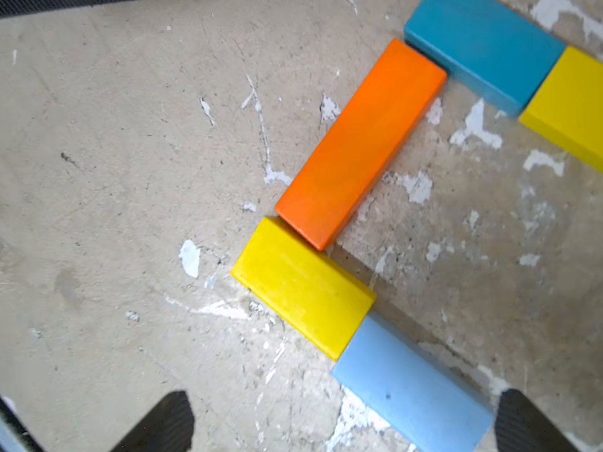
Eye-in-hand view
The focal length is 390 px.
Edge to edge, the light-blue rectangular matte block spans 3.1 cm.
